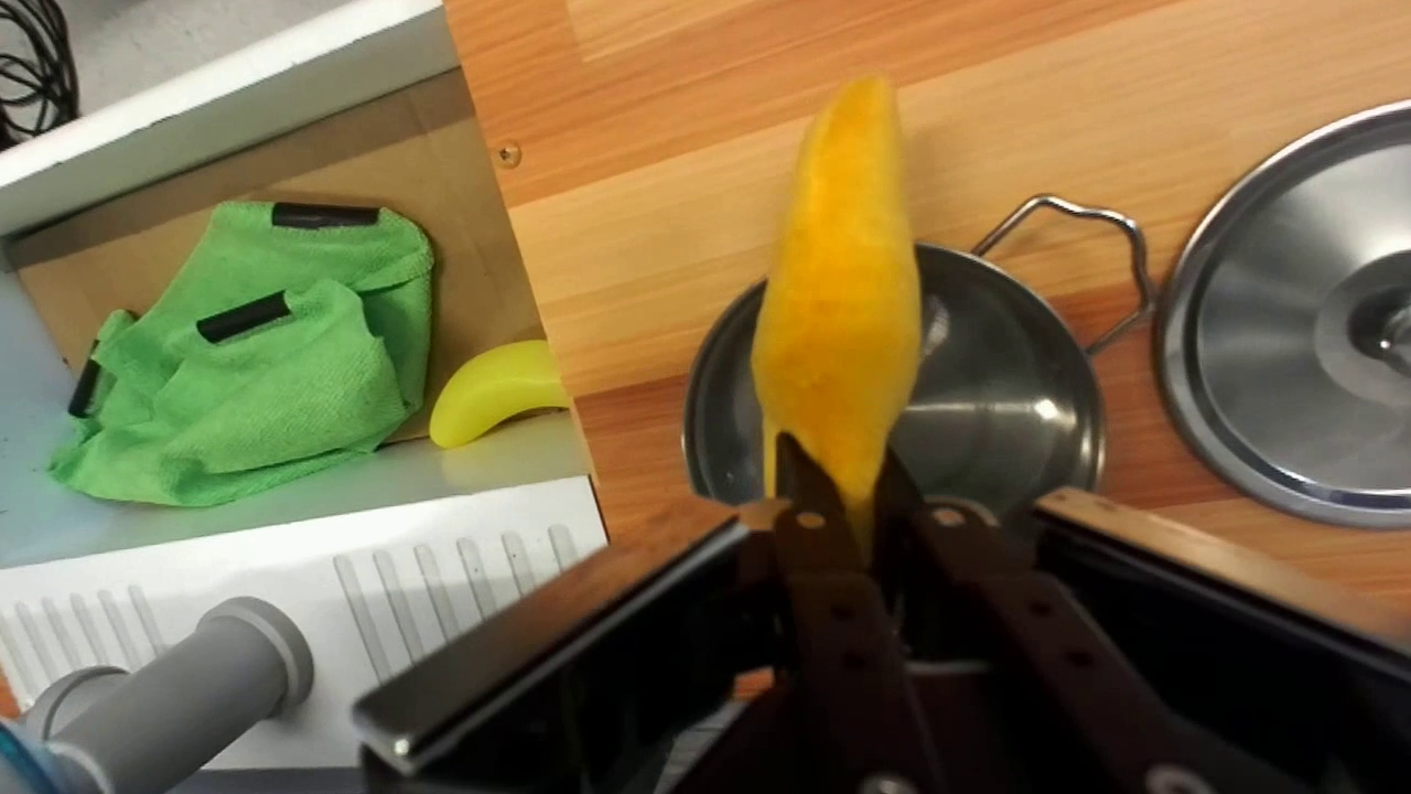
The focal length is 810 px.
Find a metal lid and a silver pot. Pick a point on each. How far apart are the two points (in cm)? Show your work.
Metal lid: at (1285, 312), depth ≈ 18.9 cm
Silver pot: at (997, 433), depth ≈ 20.5 cm
Gap across the image ≈ 6.8 cm
Depth gap = 20.5 - 18.9 = 1.6 cm
Straight-line distance = √(gap across the image² + depth gap²) = √(6.8² + 1.6²) = 7.0 cm
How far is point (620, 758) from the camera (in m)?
0.10
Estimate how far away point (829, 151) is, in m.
0.17
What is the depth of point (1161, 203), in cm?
19.3
